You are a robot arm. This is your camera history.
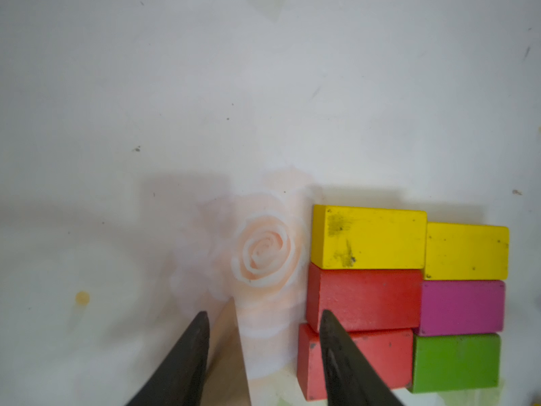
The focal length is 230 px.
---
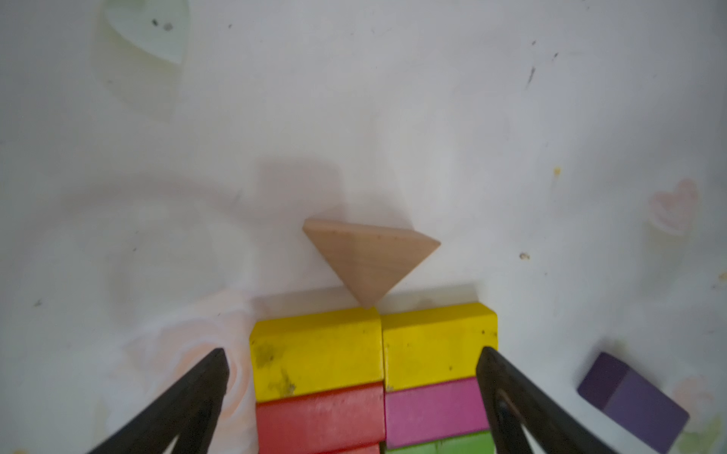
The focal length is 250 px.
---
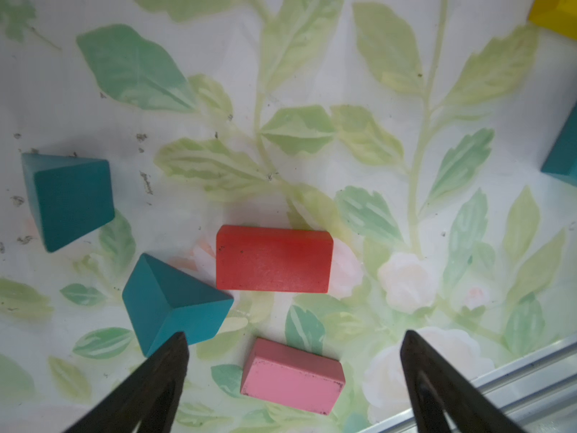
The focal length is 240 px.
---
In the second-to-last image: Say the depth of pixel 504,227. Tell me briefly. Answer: Pixel 504,227 lies at roughly 5.7 in from the camera.
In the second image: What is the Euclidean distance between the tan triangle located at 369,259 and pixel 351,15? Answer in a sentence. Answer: distance from the tan triangle located at 369,259 to pixel 351,15 is roughly 4.3 in
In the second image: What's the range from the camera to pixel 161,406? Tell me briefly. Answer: The image puts pixel 161,406 at a depth of 2.7 in.
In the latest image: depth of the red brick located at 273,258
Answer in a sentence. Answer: In camera coordinates, the red brick located at 273,258 has a depth of 5.1 in.
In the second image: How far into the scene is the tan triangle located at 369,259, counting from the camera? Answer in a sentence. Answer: The tan triangle located at 369,259 is at a depth of 4.1 in.
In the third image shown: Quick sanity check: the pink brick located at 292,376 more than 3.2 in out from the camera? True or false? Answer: True.
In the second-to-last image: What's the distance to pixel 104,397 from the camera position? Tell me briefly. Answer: The camera is separated from pixel 104,397 by 4.8 in.
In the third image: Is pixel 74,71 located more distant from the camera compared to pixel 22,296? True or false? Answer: False.
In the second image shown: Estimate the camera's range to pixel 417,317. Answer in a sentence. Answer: From where the picture was taken, pixel 417,317 is about 5.2 in away.
